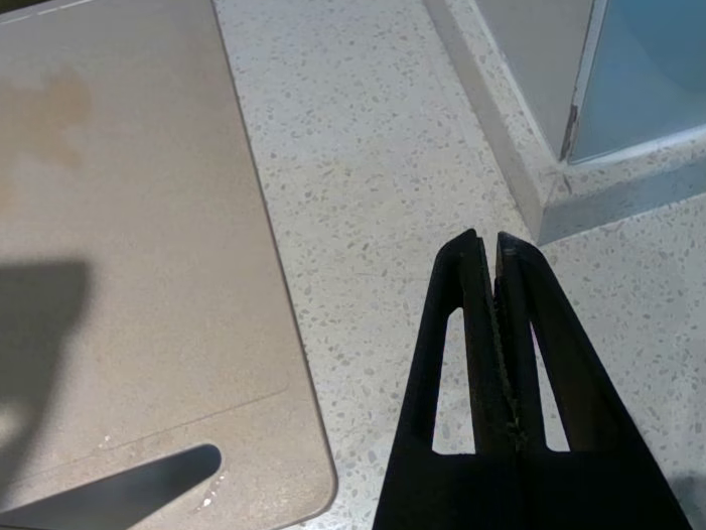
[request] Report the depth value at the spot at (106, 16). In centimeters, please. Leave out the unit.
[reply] 46.2
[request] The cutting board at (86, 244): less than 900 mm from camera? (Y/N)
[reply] Y
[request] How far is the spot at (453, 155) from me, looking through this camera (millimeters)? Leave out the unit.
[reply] 370
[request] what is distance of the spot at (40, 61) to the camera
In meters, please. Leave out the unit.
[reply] 0.448
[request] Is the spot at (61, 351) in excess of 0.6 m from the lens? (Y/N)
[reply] N
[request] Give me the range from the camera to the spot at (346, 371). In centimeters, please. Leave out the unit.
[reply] 32.1
